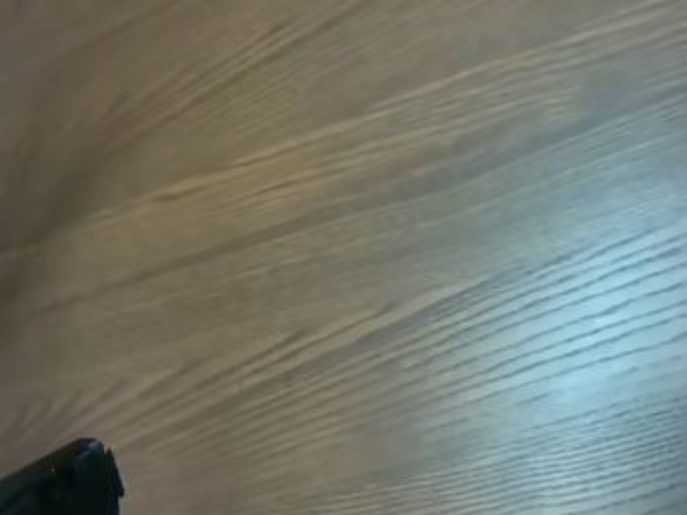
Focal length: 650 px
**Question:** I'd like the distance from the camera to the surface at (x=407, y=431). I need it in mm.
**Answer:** 440 mm

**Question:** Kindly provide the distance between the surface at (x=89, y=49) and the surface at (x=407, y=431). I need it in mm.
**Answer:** 539 mm

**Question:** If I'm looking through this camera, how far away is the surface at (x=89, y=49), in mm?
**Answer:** 718 mm

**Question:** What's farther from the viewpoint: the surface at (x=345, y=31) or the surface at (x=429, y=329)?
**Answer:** the surface at (x=345, y=31)

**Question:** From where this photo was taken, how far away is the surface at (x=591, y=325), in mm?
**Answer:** 399 mm

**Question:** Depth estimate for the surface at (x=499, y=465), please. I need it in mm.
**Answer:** 405 mm

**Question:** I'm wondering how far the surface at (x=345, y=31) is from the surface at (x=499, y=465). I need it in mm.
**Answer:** 374 mm

